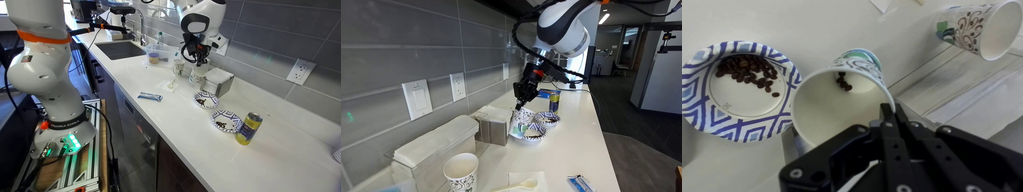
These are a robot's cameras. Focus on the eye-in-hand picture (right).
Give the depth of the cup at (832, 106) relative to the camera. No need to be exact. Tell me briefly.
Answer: Maybe 220 mm.
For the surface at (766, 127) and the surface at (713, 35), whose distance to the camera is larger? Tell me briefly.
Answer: That would be the surface at (766, 127).
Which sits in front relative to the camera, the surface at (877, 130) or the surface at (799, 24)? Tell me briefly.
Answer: The surface at (877, 130), it seems.
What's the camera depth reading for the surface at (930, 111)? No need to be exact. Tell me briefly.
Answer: Somewhere near 334 mm.
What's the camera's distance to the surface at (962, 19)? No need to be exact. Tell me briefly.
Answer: Approximately 314 mm.
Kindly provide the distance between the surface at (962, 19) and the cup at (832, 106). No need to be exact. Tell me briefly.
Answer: Close to 257 mm.
